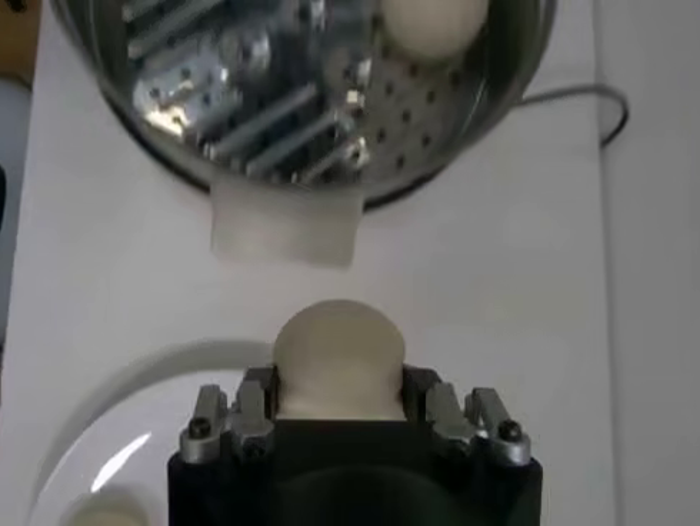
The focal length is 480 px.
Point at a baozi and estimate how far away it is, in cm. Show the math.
Pixel: (337, 358)
Endpoints: (273, 359), (403, 359)
Span in pixels = 403 - 273 = 130 px
Physical span ≈ 6.3 cm
Distance = focal length · physical span / span in pixels = 480 · 6.3 / 130 = 23.3 cm
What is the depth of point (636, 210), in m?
0.472
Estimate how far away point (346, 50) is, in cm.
33.2
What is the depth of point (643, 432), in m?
0.448
